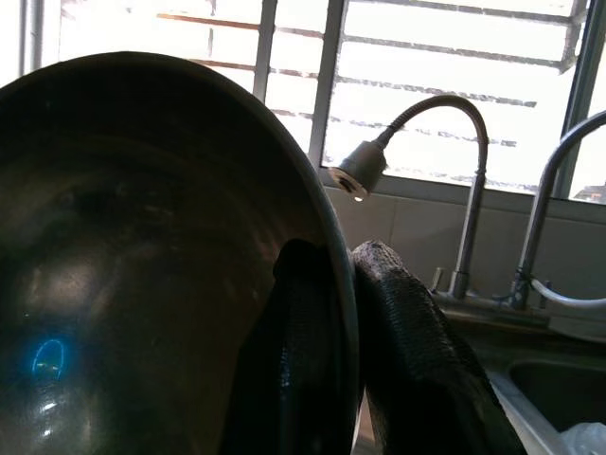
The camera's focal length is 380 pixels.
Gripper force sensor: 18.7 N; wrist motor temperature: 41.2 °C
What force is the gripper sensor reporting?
18.7 N
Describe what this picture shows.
A gripper with two dark fingers holds the rim of a shiny metal bowl near a sink with curved faucets, in front of a bright window with horizontal bars.
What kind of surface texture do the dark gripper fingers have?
Rough and ridged
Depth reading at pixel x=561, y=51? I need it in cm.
Maybe 69.2 centimetres.
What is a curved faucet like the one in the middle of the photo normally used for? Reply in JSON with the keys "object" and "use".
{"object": "faucet", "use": "dispensing water"}
